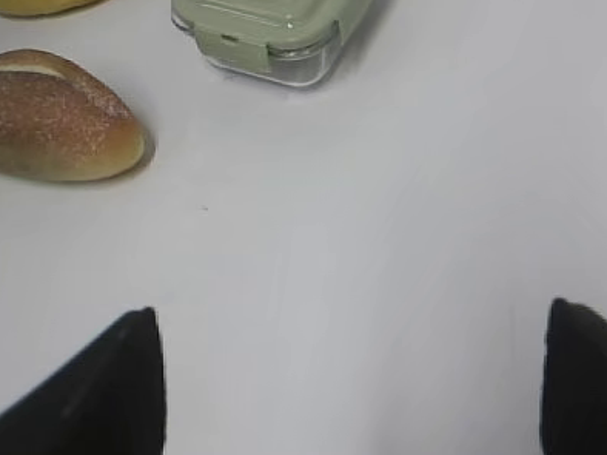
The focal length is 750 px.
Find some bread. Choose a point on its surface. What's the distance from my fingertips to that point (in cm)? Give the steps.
Where the fingertips would meet: at (352, 360), depth: about 12.1 cm
Bread: at (36, 114), depth: about 38.6 cm
Forward = object depth - fingertip depth = 38.6 - 12.1 = 26.5 cm
Right of the fingertips: about -16.3 cm
Down from the fingertips: about -6.9 cm
Distance = sqrt(forward^2 + right^2 + down^2) = sqrt(26.5^2 + (-16.3)^2 + (-6.9)^2) = 31.9 cm
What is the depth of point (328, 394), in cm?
34.8
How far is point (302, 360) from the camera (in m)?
0.359
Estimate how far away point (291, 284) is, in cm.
38.3
